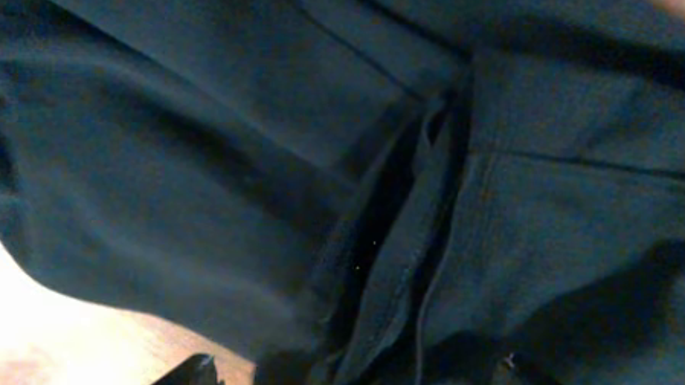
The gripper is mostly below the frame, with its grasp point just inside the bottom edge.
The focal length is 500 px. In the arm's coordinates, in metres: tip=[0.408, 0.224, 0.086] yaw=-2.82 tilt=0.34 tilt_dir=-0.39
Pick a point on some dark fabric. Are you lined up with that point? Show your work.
Dark fabric: at (365, 147)
Spot straight below the gripper: (421, 245)
Gap right in the image ≈ -0.023 m
Gap up in the image ≈ 0.035 m
Image right, in the arm's axes = (cos(yaw), sin(yaw)) = (cos(-2.82), sin(-2.82)) = (-0.949, -0.316)
Image up, in the arm's axes = (-sin(yaw), cos(yaw)) = (0.316, -0.949)
Move = gap right × image right + gap up × image up = -0.023 × (-0.949, -0.316) + 0.035 × (0.316, -0.949) = (0.033, -0.026) m
Goal = tip + move = (0.408, 0.224) + (0.033, -0.026) = (0.441, 0.198) m
Distance to move = √(0.033² + (-0.026)²) = 0.042 m
Lined up (within 0.02 m)? 0.042 ≥ 0.02, so no
